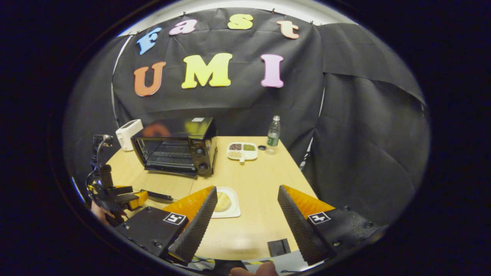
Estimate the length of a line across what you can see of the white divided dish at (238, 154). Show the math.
Physical span ≈ 15.5 cm
Edge pixels: (226, 152), (257, 153)
Span in pixels = √((257 - 226)² + (153 - 152)²) = 31 px
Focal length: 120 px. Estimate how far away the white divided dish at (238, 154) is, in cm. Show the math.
Depth = focal length · physical span / span in pixels = 120 · 15.5 / 31 = 60.0 cm
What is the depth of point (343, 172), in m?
0.64
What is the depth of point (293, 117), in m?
0.87
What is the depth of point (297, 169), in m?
0.51
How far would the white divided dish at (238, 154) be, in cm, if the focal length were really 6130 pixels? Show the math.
Depth = focal length · physical span / span in pixels = 6130 · 15.5 / 31 = 3065.0 cm
